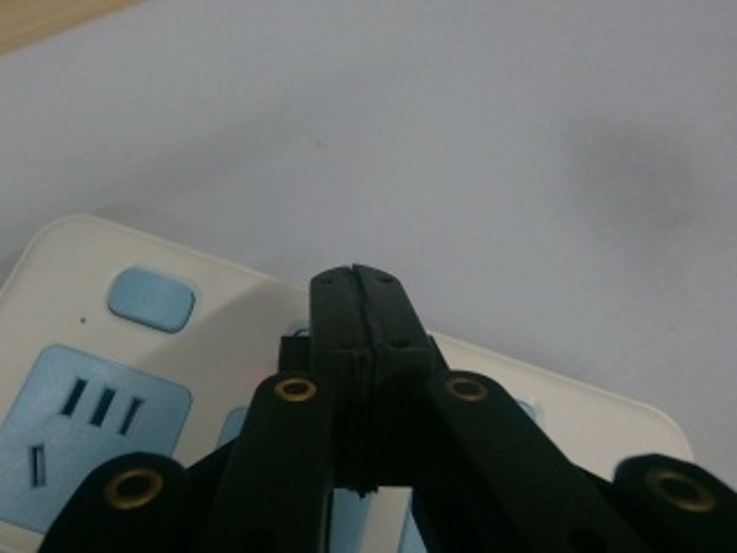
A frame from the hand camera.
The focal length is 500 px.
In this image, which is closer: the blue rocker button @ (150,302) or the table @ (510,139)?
blue rocker button
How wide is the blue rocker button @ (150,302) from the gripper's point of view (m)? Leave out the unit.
0.012
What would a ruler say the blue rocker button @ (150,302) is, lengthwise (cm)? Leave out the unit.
1.9
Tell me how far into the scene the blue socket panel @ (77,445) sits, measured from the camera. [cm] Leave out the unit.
10.1
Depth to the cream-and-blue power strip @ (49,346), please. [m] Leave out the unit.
0.107
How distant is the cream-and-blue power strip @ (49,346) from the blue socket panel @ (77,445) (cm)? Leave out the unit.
2.2
